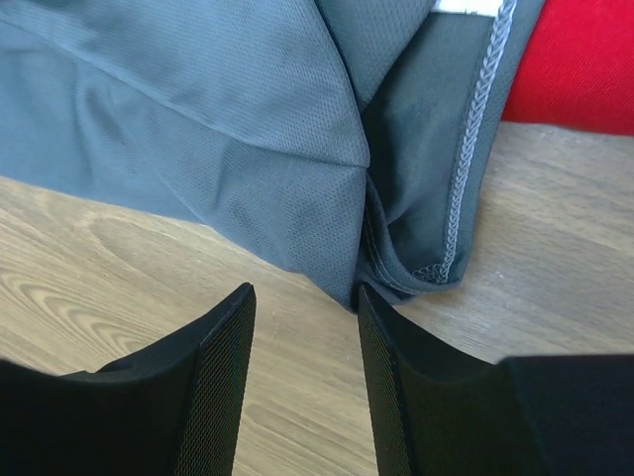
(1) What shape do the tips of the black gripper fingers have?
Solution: They taper to narrow, slightly rounded points.
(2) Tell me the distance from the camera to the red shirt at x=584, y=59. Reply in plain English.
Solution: In camera coordinates, the red shirt at x=584, y=59 has a depth of 9.7 cm.
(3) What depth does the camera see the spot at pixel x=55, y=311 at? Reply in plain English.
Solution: The image puts the spot at pixel x=55, y=311 at a depth of 25.4 cm.
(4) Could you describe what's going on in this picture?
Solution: A crumpled grey-blue cloth with stitched edges lies on a wooden surface, with a red item partly visible in the upper right corner. Two dark gripper fingers reach in from the bottom, close to a corner of the cloth.
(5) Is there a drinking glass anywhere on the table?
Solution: No, there isn't one.
